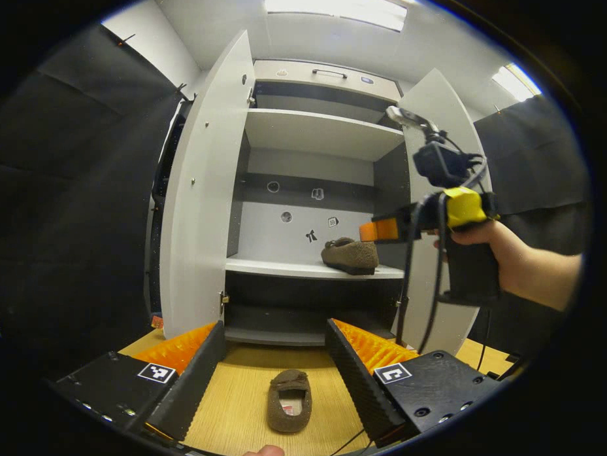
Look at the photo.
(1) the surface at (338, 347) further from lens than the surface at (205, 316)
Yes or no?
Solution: no
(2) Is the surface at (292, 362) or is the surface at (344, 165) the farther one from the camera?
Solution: the surface at (344, 165)
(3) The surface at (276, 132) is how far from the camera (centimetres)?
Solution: 61.1cm
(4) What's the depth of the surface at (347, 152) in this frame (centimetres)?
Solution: 72.7cm
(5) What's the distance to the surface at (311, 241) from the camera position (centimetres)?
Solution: 77.1cm
